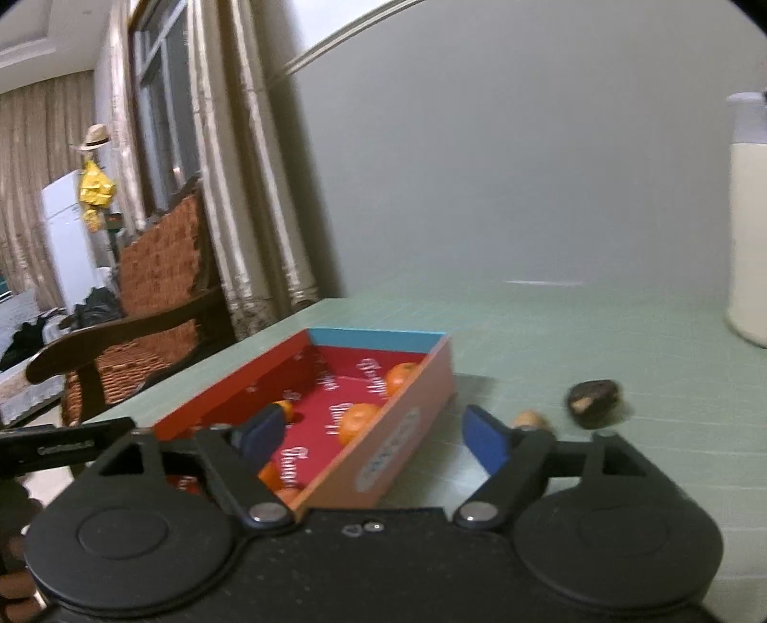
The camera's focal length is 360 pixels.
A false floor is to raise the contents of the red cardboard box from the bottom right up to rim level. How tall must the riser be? 5.5 centimetres
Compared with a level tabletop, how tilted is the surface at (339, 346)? 86°
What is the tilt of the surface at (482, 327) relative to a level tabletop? 0°
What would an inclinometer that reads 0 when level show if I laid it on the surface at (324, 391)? 1°
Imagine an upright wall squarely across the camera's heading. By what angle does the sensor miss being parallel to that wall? 18°
